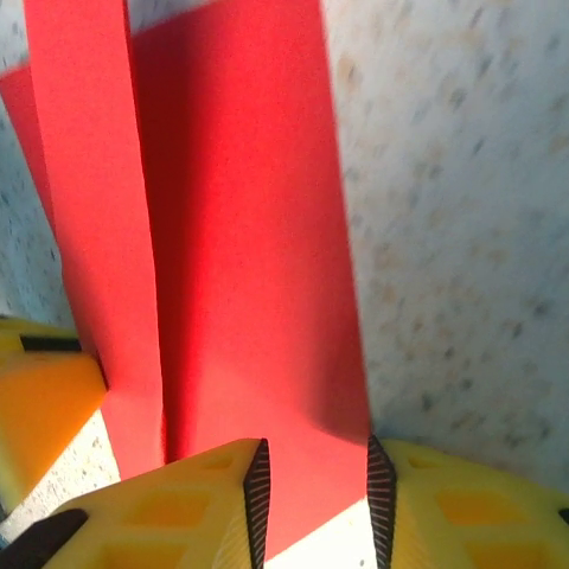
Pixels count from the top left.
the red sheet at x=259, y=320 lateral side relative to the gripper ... left
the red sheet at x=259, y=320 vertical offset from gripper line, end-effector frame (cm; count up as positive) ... +2.2
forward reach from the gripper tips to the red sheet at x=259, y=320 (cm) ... 1.8
